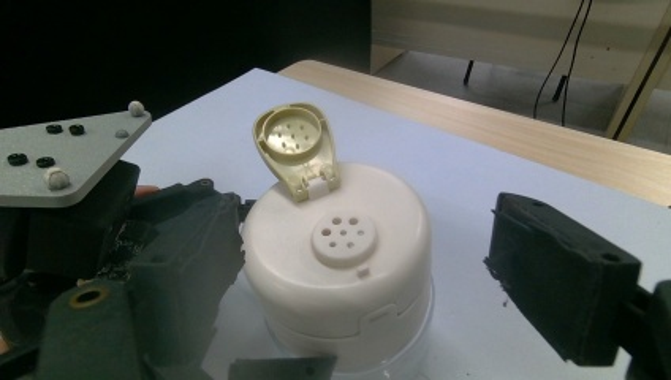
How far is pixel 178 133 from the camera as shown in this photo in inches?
17.02

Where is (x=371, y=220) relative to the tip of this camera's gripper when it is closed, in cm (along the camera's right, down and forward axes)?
(0.5, 0.5, 1.5)

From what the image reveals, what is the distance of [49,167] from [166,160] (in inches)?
12.17

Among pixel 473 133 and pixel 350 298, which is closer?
pixel 350 298

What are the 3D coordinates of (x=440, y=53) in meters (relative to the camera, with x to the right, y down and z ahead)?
(0.450, -0.581, 1.459)

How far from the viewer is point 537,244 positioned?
74 millimetres

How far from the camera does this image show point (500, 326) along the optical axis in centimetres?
20.9

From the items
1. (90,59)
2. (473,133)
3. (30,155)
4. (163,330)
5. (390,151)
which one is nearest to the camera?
(163,330)

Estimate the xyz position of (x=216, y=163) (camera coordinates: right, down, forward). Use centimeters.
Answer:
(-12.9, -2.8, 37.3)

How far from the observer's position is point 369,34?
124.6cm

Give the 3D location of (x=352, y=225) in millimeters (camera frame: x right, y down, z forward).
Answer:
(6, 13, 127)

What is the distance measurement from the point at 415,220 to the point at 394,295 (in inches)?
1.14

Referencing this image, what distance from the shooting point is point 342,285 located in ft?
0.38

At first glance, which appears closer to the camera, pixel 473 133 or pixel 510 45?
pixel 473 133

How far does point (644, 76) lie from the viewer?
1.09 metres

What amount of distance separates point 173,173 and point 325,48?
2.777 ft

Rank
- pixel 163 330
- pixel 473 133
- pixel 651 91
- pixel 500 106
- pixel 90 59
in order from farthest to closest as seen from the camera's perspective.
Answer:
pixel 500 106 > pixel 651 91 > pixel 90 59 > pixel 473 133 > pixel 163 330

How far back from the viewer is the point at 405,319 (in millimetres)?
130

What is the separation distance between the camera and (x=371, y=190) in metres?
0.14

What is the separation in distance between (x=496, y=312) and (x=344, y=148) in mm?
211

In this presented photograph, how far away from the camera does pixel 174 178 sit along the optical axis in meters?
0.36

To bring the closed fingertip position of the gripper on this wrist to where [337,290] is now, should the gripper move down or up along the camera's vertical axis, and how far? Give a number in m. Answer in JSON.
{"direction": "down", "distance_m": 0.027}

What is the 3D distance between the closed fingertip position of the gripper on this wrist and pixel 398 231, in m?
0.02

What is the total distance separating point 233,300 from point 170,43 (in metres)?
0.68

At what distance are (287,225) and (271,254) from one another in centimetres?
1.4

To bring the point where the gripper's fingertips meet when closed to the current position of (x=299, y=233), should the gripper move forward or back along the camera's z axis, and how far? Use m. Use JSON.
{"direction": "forward", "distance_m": 0.020}

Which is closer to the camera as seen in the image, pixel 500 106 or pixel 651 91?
pixel 651 91
